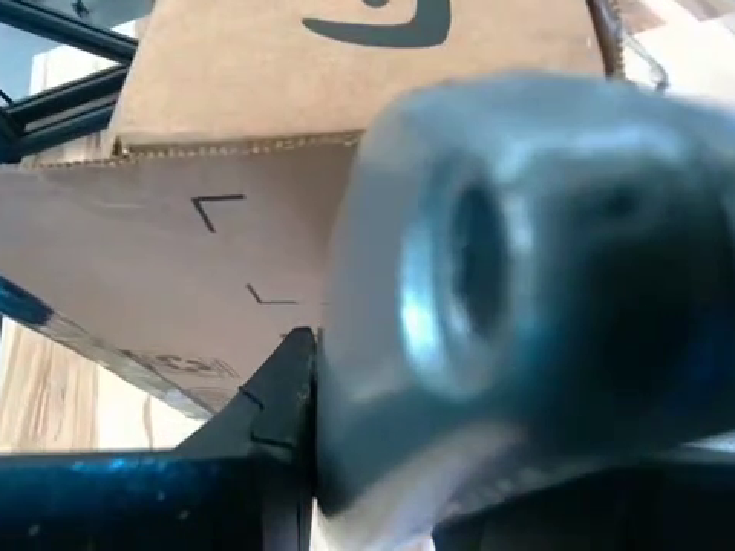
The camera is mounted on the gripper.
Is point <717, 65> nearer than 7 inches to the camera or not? No.
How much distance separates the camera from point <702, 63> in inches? 17
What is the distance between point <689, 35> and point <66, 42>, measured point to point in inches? 22
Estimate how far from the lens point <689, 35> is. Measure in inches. 18
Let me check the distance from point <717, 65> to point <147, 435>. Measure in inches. 22
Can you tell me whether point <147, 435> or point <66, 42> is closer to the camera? point <147, 435>
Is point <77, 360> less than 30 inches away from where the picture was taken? Yes.
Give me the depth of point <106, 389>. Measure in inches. 15
